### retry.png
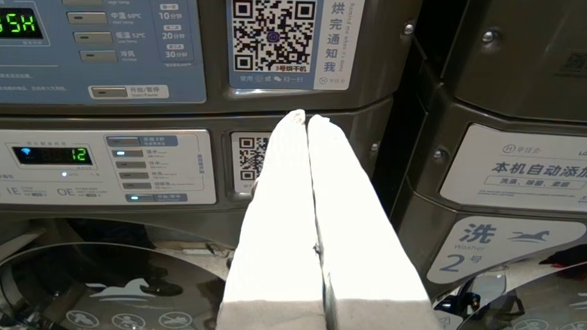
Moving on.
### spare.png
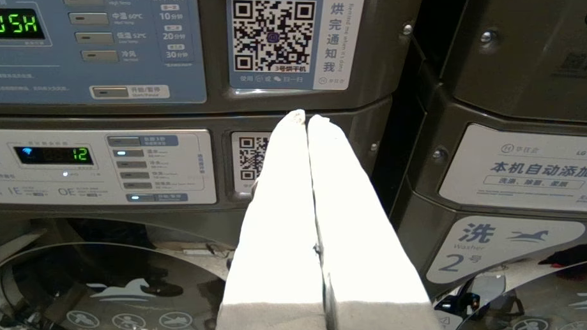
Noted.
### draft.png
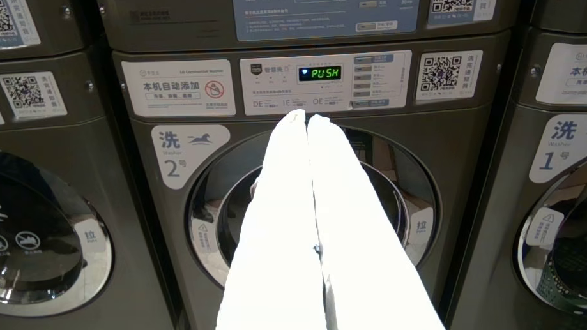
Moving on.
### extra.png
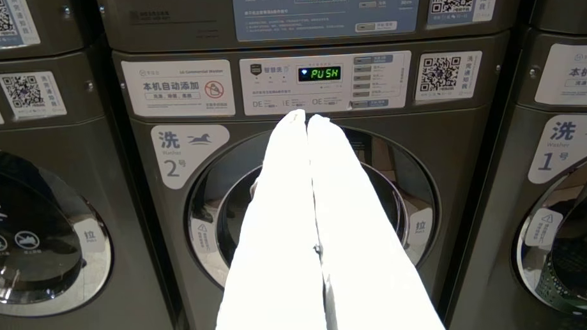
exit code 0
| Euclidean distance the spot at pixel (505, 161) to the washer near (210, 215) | 60.4cm |
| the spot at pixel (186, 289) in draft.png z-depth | 106.2cm |
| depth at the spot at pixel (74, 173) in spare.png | 40.3cm |
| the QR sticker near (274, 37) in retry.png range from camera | 31.9cm |
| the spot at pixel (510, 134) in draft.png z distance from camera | 81.0cm |
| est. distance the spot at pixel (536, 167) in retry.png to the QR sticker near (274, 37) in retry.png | 29.5cm |
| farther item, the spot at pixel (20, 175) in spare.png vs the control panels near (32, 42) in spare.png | the spot at pixel (20, 175) in spare.png |
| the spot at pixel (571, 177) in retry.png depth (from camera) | 43.9cm |
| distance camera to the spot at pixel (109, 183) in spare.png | 41.4cm |
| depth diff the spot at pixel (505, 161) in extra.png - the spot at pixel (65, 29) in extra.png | 16.2cm |
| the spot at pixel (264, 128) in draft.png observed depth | 75.7cm |
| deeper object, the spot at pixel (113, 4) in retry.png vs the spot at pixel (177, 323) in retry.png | the spot at pixel (177, 323) in retry.png |
